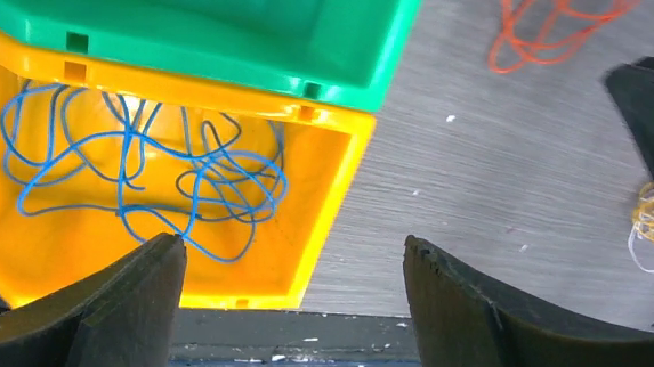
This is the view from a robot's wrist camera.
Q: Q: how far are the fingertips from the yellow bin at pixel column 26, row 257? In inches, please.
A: My estimate: 5.8 in.
